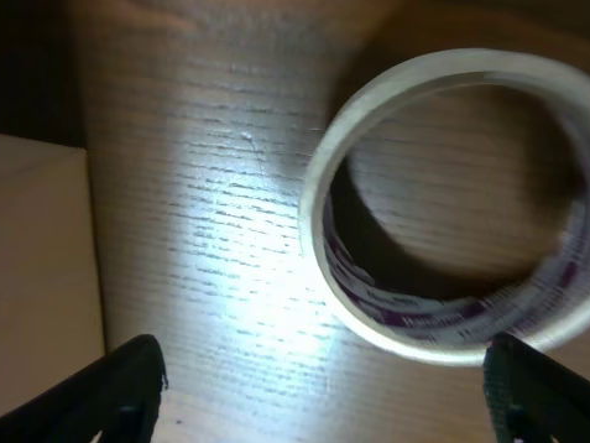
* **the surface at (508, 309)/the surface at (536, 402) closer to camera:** surface at (536, 402)
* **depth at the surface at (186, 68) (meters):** 0.12
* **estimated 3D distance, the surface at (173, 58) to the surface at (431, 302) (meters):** 0.12
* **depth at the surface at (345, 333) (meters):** 0.15
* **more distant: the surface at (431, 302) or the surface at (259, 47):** surface at (431, 302)
